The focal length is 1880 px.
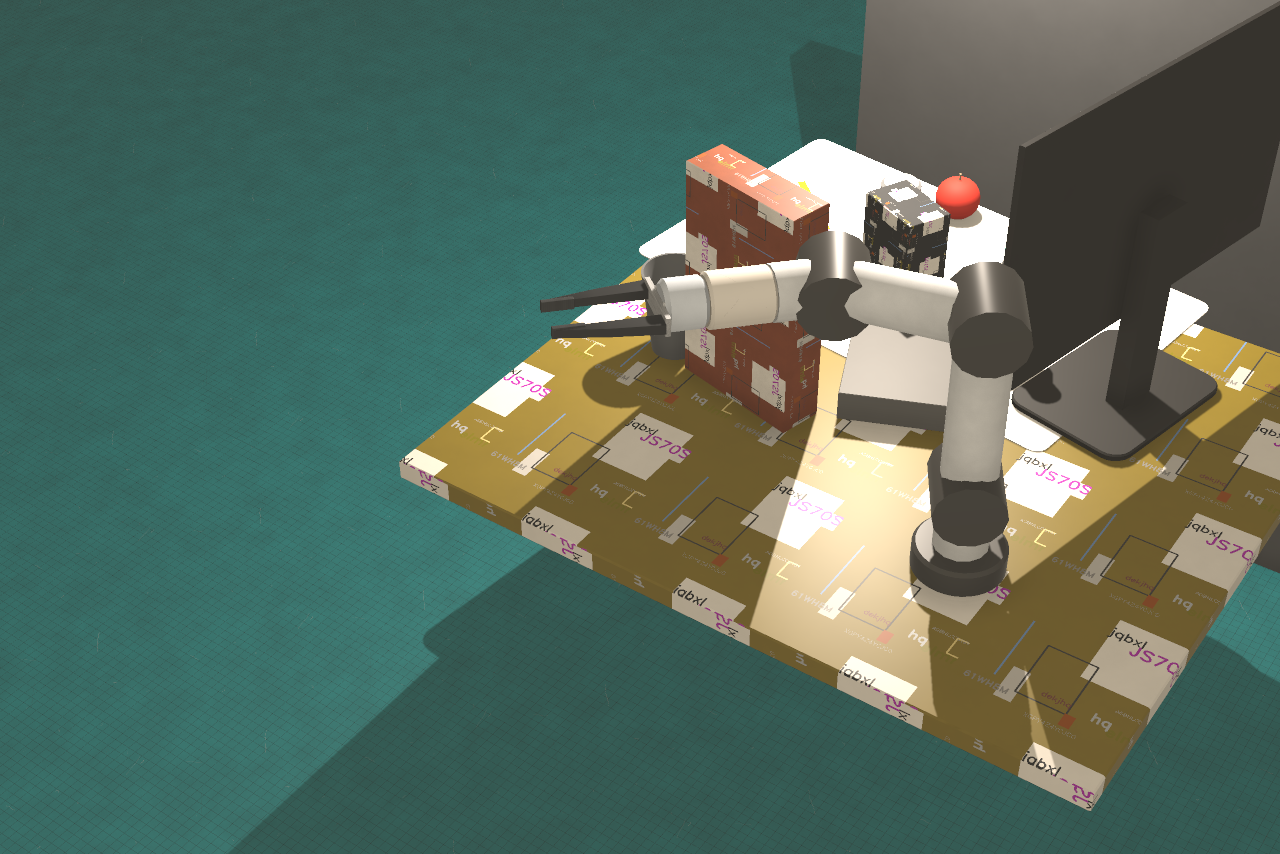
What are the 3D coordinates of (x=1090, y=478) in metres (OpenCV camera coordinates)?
(0.524, 0.060, 2.182)

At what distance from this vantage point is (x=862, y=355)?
7.553ft

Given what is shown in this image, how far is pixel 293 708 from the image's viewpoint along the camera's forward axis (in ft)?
9.013

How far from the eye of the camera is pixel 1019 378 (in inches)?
82.52

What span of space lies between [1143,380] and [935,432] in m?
0.261

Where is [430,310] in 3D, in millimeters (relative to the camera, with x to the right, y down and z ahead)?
(-394, -219, 3526)

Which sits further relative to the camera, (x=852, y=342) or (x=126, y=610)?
(x=126, y=610)

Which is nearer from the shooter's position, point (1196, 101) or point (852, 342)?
point (1196, 101)

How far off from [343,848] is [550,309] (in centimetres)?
98.6

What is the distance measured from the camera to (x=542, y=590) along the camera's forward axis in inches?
115.56

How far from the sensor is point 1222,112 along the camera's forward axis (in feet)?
7.000

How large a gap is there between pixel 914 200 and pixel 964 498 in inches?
21.52

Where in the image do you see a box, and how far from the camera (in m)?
(750,233), 2.131 m

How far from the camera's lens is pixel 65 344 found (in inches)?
135.93

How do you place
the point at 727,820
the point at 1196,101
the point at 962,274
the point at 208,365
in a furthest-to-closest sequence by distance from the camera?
the point at 208,365
the point at 727,820
the point at 1196,101
the point at 962,274

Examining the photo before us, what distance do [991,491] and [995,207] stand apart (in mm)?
1051

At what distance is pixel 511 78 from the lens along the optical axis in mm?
4223

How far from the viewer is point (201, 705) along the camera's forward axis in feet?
9.034
